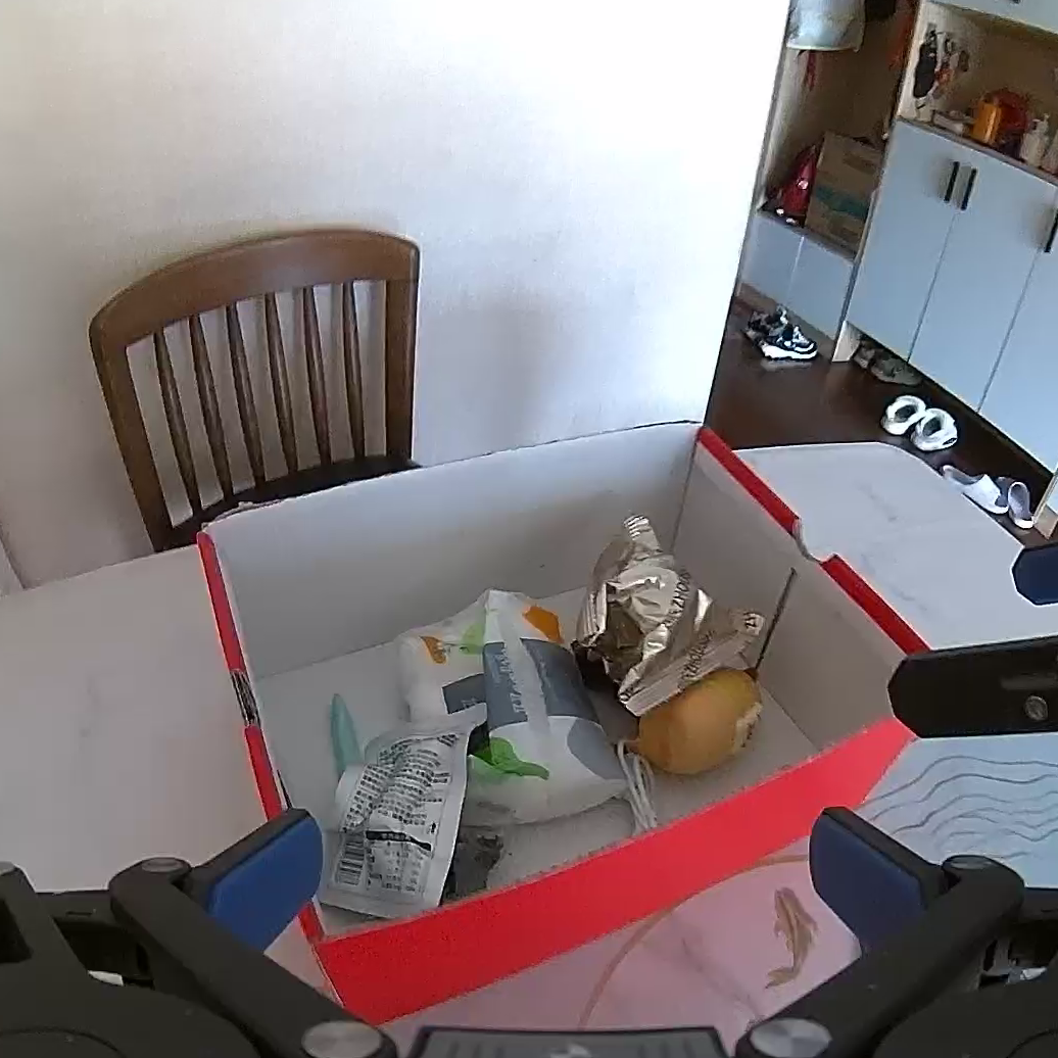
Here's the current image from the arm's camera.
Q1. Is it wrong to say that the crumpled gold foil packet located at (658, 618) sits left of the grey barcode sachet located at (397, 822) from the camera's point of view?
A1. yes

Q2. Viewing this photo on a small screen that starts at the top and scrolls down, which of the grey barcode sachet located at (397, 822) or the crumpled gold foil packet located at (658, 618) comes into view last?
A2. the grey barcode sachet

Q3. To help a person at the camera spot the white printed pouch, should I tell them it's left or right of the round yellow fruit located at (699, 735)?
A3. left

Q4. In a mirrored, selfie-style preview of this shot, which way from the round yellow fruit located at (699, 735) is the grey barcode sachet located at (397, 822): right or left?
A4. right

